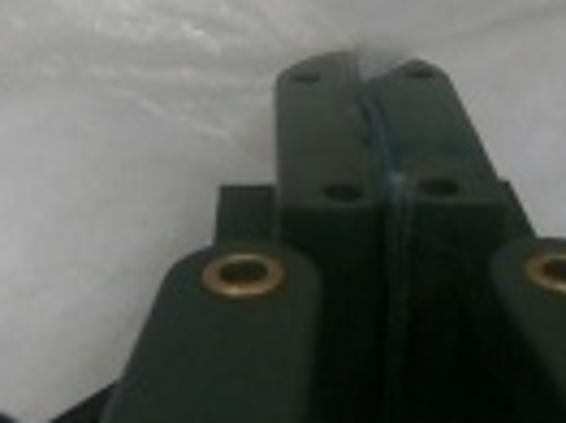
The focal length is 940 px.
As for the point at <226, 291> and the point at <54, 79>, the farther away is the point at <54, 79>.
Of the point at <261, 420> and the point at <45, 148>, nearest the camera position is the point at <261, 420>.
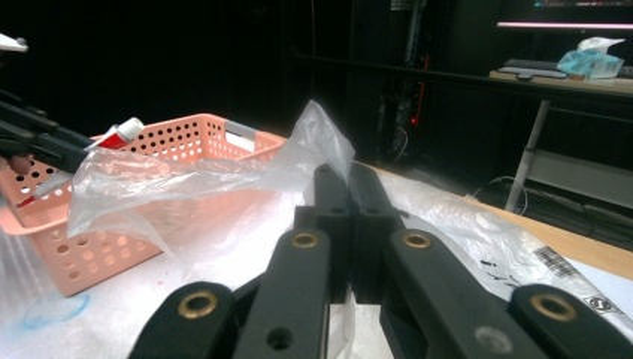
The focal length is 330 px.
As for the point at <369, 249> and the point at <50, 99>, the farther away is the point at <50, 99>.
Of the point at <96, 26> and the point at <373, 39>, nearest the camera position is the point at <96, 26>.
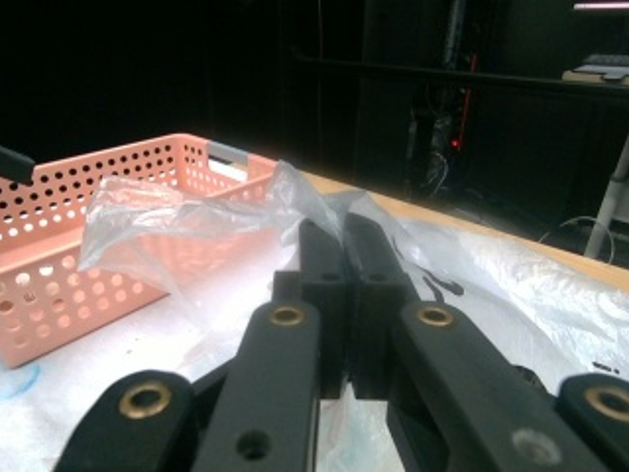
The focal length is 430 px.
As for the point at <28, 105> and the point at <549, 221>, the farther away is the point at <549, 221>.
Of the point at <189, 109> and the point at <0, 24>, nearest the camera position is the point at <0, 24>.
